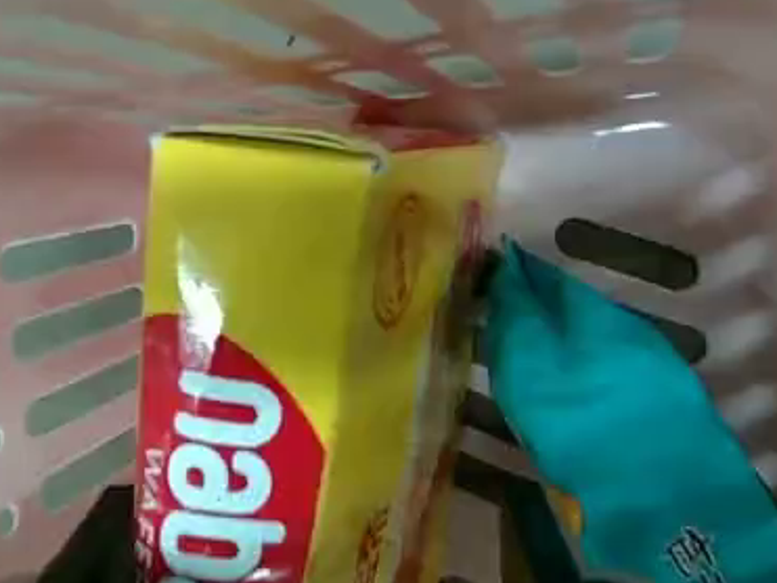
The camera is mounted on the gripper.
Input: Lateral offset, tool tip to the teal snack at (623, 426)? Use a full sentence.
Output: The lateral shift required before the jaws line up with the teal snack at (623, 426) is 5.6 centimetres to the right.
